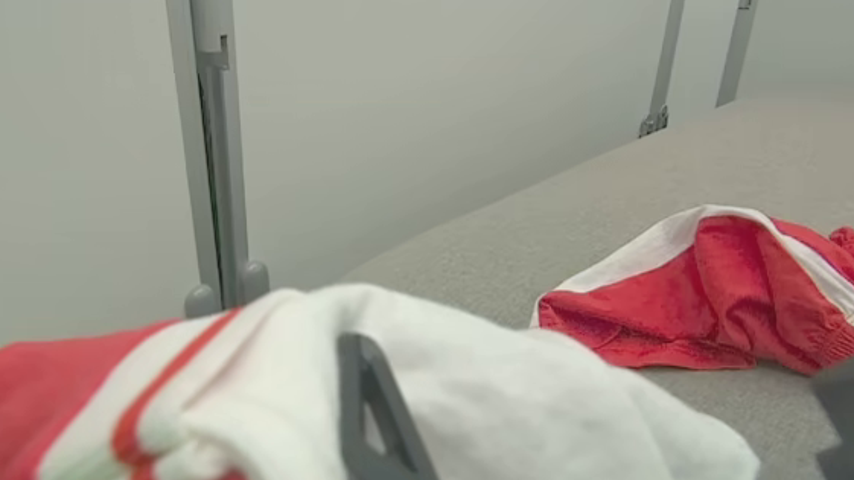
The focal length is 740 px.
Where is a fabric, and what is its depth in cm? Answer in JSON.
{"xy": [732, 288], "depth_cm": 44.9}
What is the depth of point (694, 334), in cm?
47.3
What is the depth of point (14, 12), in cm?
60.0
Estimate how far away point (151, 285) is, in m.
0.793
